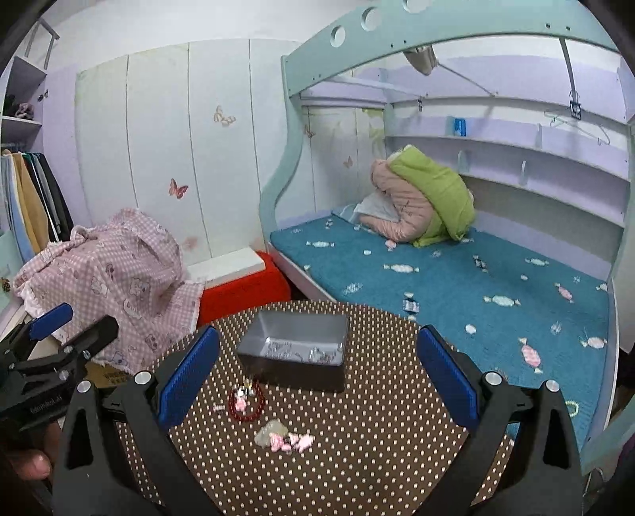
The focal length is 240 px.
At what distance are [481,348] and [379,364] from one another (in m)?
0.531

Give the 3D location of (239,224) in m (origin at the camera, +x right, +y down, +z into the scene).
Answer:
(-0.511, -0.223, 1.546)

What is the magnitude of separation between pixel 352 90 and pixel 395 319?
5.748 ft

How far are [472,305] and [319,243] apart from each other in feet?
3.000

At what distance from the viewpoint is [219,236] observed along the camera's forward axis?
4.926 feet

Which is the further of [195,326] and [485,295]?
[195,326]

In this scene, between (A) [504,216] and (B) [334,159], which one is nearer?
(A) [504,216]

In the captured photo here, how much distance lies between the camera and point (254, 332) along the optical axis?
0.341 metres

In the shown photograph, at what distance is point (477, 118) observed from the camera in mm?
1148

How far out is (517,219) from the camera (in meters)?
1.138

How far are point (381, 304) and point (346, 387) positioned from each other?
2.068ft

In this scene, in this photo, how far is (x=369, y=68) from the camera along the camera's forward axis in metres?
1.531

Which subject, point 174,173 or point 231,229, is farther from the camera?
point 231,229

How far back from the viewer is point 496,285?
2.890ft

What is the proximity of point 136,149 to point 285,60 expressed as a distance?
1.084 m

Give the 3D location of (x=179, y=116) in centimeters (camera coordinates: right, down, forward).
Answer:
(-80.8, -83.2, 109.7)

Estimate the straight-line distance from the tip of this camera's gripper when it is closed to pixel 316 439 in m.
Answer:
0.212

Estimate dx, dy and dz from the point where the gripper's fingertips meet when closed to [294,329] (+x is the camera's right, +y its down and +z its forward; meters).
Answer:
(-0.038, 0.077, 0.251)

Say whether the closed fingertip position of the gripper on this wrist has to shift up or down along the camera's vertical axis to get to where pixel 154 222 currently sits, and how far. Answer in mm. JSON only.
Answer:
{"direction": "up", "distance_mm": 221}

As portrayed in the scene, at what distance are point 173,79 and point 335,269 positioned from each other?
1471mm

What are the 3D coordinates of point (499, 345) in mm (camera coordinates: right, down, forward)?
(597, 286, 603)

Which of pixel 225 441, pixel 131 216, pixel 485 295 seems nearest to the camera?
pixel 225 441

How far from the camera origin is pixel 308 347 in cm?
38.2

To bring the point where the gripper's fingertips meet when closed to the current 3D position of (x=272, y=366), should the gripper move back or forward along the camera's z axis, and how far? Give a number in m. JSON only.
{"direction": "forward", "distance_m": 0.163}

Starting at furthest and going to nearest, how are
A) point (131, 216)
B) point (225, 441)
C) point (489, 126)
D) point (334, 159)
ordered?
point (334, 159)
point (489, 126)
point (131, 216)
point (225, 441)

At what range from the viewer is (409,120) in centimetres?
162.6

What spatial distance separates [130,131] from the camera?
3.163 ft
